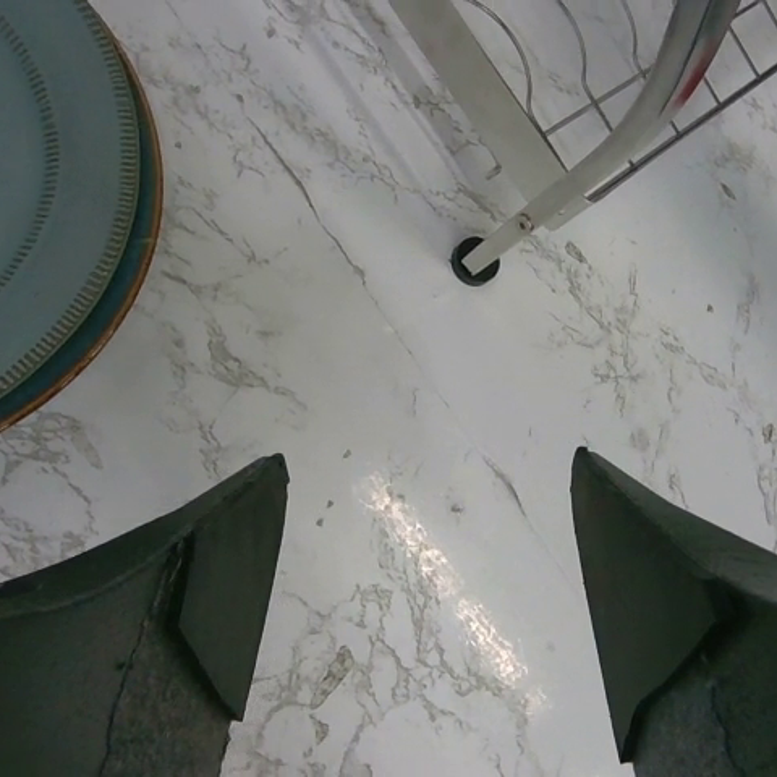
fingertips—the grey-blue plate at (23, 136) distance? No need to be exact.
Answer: 20 centimeters
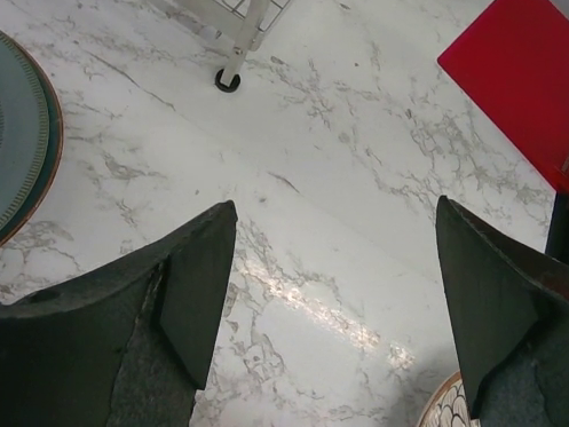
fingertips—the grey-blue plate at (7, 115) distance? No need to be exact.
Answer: 29 centimeters
